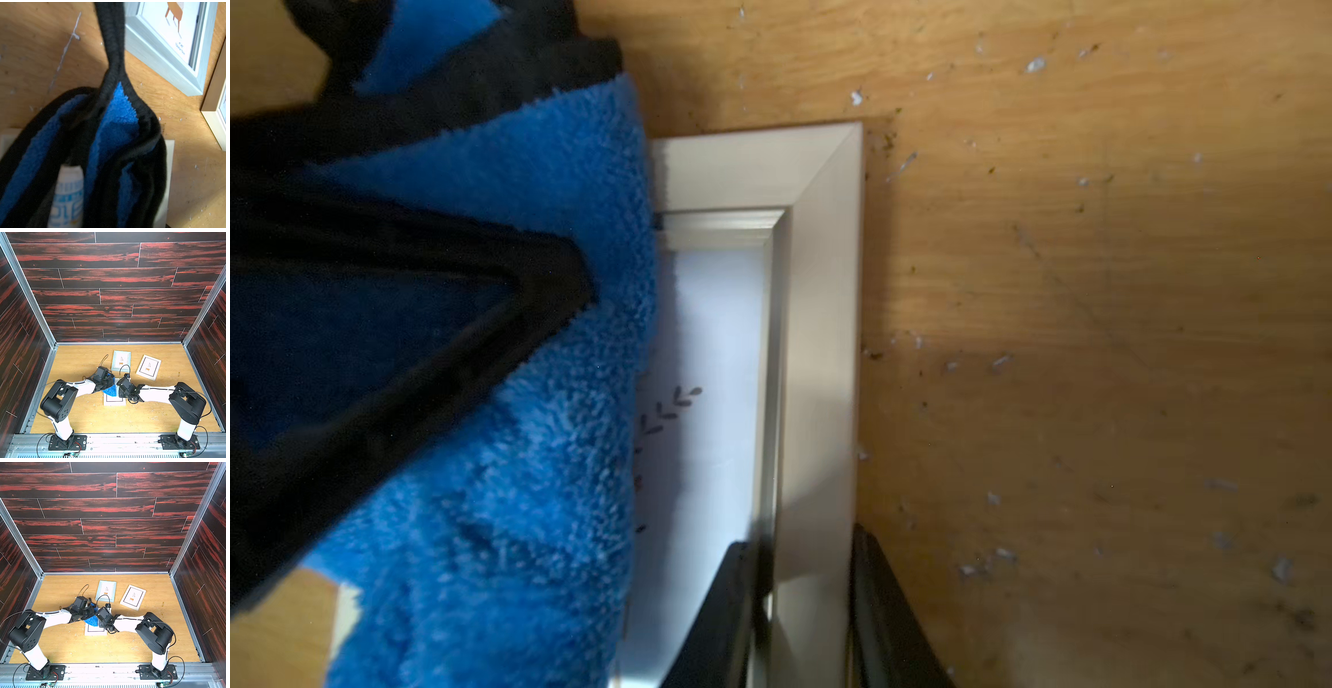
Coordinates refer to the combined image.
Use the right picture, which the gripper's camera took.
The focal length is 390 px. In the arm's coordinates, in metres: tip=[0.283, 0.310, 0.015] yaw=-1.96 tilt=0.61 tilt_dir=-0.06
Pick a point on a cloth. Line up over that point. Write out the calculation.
Cloth: pixel (498, 418)
Spot straight below the gripper: (799, 565)
Gap right in the picture ≈ -0.054 m
Gap up in the picture ≈ 0.035 m
Picture right, in the arm's axes = (cos(yaw), sin(yaw)) = (cos(-1.96), sin(-1.96)) = (-0.379, -0.925)
Picture up, in the arm's axes = (-sin(yaw), cos(yaw)) = (0.925, -0.379)
Move = gap right * picture right + gap up * picture up = -0.054 * (-0.379, -0.925) + 0.035 * (0.925, -0.379) = (0.053, 0.037) m
Target = tip + move = (0.283, 0.310) + (0.053, 0.037) = (0.336, 0.347) m
Length of the move = sqrt(0.053^2 + 0.037^2) = 0.065 m
Lined up to begin with (within 0.02 m)? 0.065 >= 0.02, so no
